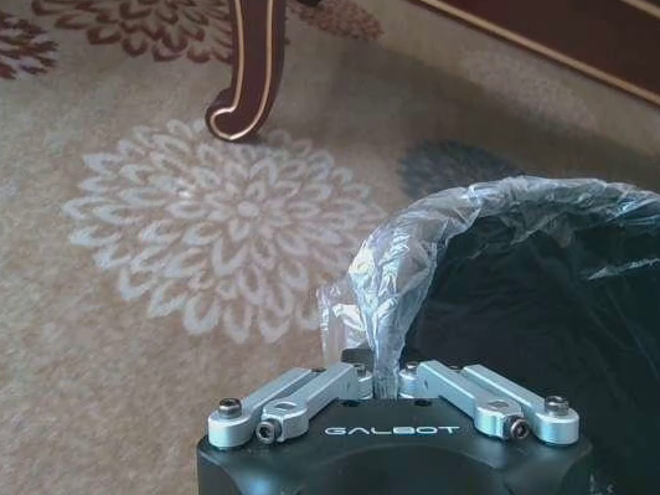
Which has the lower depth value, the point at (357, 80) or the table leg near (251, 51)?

table leg near (251, 51)

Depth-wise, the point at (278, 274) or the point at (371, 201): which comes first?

point at (278, 274)

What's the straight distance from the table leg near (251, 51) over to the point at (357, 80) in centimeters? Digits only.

45.6

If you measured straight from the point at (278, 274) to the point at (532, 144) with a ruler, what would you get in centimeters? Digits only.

82.2

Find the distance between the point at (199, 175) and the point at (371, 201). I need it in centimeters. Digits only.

27.9

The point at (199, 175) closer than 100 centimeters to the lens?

Yes

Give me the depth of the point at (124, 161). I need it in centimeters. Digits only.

70.0

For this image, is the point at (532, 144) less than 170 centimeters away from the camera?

Yes

